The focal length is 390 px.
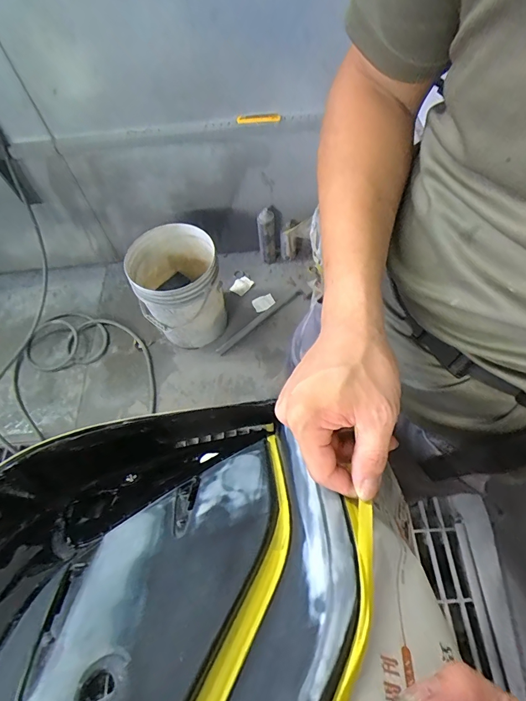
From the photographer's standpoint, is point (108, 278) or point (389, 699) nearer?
point (389, 699)

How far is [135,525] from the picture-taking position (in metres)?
0.315

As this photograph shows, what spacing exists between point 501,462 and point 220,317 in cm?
116.7

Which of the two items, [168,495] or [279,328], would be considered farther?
[279,328]

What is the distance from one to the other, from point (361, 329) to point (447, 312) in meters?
0.075

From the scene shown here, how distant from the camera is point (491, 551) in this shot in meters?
1.007

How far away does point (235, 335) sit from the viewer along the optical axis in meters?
1.470

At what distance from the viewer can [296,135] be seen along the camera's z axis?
1339mm

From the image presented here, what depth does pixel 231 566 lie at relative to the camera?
261mm

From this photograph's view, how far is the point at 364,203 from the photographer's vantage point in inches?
12.47

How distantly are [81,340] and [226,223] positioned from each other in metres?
0.713

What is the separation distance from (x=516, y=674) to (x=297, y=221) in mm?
1517

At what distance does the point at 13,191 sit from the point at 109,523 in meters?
1.200

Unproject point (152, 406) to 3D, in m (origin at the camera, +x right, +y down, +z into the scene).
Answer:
(-0.380, 0.191, 1.334)

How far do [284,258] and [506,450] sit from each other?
1392mm

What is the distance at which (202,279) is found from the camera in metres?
1.194

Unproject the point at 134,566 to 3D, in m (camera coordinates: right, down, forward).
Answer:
(-0.090, 0.151, 0.272)

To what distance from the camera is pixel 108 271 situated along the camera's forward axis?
1616 millimetres

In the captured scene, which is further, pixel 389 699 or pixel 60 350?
pixel 60 350

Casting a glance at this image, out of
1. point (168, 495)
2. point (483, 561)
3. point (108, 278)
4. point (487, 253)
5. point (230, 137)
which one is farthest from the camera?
point (108, 278)

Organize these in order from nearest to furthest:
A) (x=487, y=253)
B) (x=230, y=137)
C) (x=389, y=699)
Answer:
(x=389, y=699) → (x=487, y=253) → (x=230, y=137)

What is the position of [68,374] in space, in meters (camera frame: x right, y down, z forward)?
(-0.689, 0.084, 1.378)

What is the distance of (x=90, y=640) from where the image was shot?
0.233m
